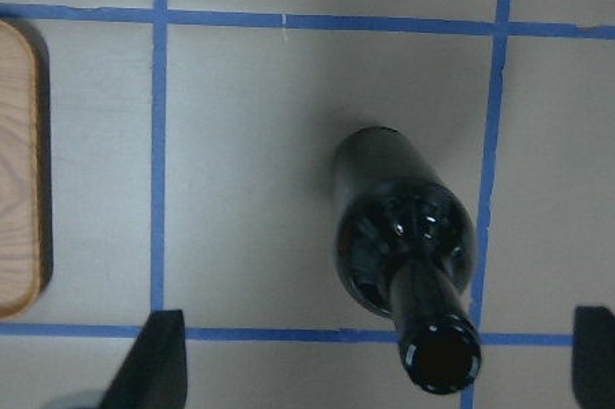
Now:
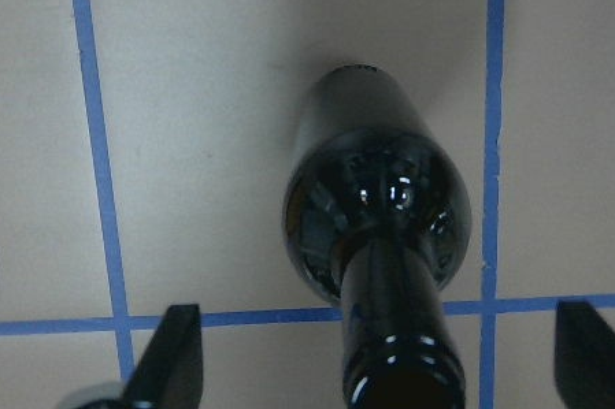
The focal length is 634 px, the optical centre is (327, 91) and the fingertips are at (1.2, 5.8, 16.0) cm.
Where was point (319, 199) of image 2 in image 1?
[366, 230]
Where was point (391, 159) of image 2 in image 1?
[420, 203]
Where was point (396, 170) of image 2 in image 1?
[424, 211]
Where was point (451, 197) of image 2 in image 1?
[463, 235]
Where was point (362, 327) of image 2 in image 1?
[410, 311]
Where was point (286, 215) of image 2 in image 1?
[338, 241]
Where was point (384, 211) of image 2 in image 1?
[416, 240]
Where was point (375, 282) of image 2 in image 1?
[416, 285]
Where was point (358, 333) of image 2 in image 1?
[407, 315]
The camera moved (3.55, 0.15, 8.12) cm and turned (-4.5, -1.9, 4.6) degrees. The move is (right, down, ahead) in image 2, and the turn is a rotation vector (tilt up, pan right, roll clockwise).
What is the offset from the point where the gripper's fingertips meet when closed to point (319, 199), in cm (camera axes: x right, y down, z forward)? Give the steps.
Match in image 1: (366, 230)
Lens distortion: small
Without the rotation = (366, 230) rotated by (4.5, 1.9, -4.6) degrees = (395, 175)
Shift in x = 395 - 319 = 76 px
Pixels from centre = 395 - 327 = 68 px
Depth = (focal length * move right - pixels from centre * move ahead) / shift = (634 * 3.55 - 68 * 8.12) / 76 = (2250.7 - 552.16) / 76 = 1698.54 / 76 = 22.3 cm
Right of the camera = (x - centre x) * depth / focal length = (319 - 327) * 22.3 / 634 = -0.3 cm
Down from the camera = (y - centre y) * depth / focal length = (199 - 91) * 22.3 / 634 = 3.8 cm
From the fingertips = (right, down, depth) - fingertips = (-0.3, 3.8, 22.3) - (1.2, 5.8, 16.0) = (-1.5, -2.0, 6.3) cm
Between the fingers? no
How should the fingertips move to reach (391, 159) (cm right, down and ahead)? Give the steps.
Match in image 1: (420, 203)
Lens distortion: small
Without the rotation = (420, 203) rotated by (4.5, 1.9, -4.6) degrees = (447, 144)
Shift in x = 447 - 391 = 56 px
Pixels from centre = 447 - 327 = 120 px
Depth = (focal length * move right - pixels from centre * move ahead) / shift = (634 * 3.55 - 120 * 8.12) / 56 = (2250.7 - 974.4) / 56 = 1276.3 / 56 = 22.8 cm
Right of the camera = (x - centre x) * depth / focal length = (391 - 327) * 22.8 / 634 = 2.3 cm
Down from the camera = (y - centre y) * depth / focal length = (159 - 91) * 22.8 / 634 = 2.4 cm
From the fingertips = (right, down, depth) - fingertips = (2.3, 2.4, 22.8) - (1.2, 5.8, 16.0) = (1.1, -3.4, 6.8) cm
Between the fingers? no
